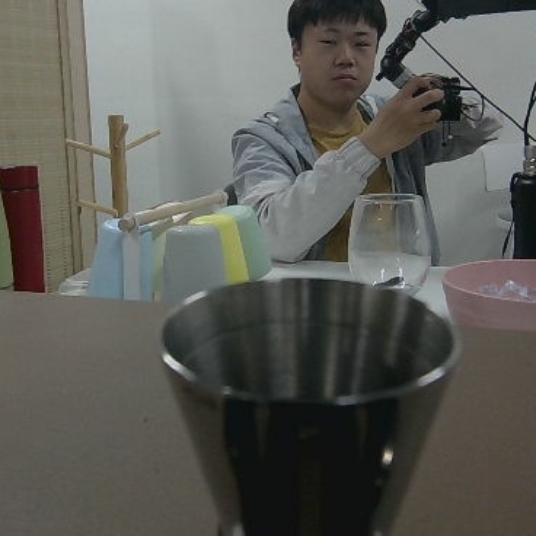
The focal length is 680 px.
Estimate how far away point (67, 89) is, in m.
1.925
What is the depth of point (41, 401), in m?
0.418
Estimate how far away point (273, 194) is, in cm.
125.7
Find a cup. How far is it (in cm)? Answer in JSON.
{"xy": [290, 469], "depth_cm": 18.5}
